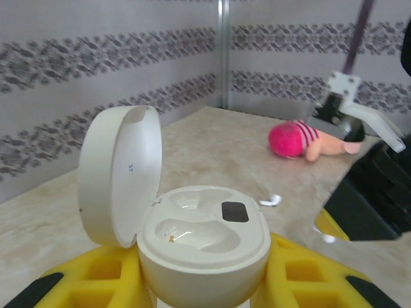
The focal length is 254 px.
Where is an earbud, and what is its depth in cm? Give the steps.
Location: (270, 201)
Edges: (262, 205), (281, 197)
Apparent span = sqrt((281 - 262)^2 + (205 - 197)^2) = 21 px
Actual span ≈ 3.1 cm
Distance from the camera = focal length * actual span / apparent span = 254 * 3.1 / 21 = 37.5 cm
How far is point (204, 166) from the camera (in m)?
0.499
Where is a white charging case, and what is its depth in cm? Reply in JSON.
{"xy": [205, 235], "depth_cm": 7.4}
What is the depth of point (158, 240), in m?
0.067
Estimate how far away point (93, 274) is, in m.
0.069
